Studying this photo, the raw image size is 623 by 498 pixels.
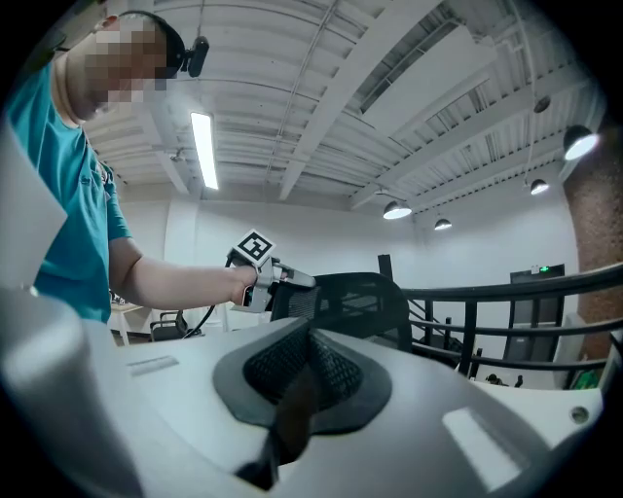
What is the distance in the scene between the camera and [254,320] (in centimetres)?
255.0

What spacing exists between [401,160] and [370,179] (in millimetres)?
796

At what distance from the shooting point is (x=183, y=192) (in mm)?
2407

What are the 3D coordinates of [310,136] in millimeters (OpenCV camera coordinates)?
(-14, -1498, 1844)

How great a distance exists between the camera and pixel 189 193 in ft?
8.13

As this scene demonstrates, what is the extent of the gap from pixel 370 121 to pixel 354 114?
9.61 inches

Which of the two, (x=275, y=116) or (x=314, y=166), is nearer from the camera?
(x=275, y=116)

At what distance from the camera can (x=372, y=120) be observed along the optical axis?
5.444ft

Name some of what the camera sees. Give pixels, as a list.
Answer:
- chair [376, 302]

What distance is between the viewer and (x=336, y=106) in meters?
1.39

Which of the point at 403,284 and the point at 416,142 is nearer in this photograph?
the point at 416,142

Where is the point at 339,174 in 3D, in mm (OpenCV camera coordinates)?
(604, -1445, 2979)

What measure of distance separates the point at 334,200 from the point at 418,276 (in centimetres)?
331.5

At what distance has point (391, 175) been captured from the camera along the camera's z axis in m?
2.74

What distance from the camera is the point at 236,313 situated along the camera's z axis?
248.3 cm

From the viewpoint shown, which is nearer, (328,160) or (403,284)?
(328,160)

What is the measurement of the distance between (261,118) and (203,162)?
1012 millimetres

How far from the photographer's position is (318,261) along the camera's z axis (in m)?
3.15
